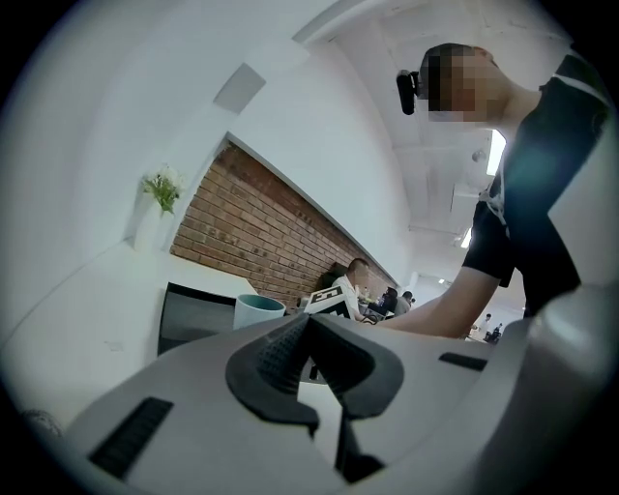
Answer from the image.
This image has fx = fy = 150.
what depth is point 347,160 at The camera is 1.192 m from point 347,160.
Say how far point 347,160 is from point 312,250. It comes to 0.883 m.
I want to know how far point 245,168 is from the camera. 0.790 m from the camera.
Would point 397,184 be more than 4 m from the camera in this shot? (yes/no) no
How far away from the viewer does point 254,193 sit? Point 254,193 sits about 0.872 m away.
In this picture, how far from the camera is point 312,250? Its depth is about 1.322 m.
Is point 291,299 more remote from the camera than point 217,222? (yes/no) yes
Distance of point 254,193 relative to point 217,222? Best guess: 0.294 m.
